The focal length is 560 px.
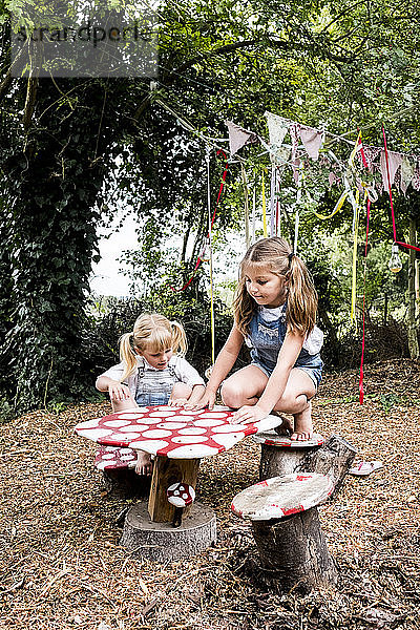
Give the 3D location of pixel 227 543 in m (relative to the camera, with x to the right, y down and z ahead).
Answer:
(0.07, 0.97, 2.37)

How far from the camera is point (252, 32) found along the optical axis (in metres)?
5.10

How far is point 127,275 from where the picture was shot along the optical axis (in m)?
6.61

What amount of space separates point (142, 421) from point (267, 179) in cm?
435

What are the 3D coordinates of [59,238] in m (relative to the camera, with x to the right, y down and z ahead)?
(-1.40, -0.71, 5.17)

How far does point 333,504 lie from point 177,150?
438cm

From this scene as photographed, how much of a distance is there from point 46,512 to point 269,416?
137cm

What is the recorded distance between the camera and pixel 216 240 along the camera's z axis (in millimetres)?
7098

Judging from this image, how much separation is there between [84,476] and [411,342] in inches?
194

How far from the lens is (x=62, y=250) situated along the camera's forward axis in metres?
5.23

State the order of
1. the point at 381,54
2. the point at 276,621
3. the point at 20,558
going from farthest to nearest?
the point at 381,54, the point at 20,558, the point at 276,621

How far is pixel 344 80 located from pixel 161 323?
10.3 feet

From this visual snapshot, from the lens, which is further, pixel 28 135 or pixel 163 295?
pixel 163 295

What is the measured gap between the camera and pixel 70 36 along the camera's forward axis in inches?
191

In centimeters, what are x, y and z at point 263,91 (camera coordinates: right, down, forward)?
(52, -220, 548)

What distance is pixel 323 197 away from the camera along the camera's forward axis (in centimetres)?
720

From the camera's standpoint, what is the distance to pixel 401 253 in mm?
8008

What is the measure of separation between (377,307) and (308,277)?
6.57 meters

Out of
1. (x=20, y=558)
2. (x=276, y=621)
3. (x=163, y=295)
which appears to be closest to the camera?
(x=276, y=621)

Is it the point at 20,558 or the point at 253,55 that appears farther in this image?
the point at 253,55

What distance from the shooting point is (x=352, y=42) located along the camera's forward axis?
214 inches

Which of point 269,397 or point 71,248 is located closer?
point 269,397

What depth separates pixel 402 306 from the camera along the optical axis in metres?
9.13
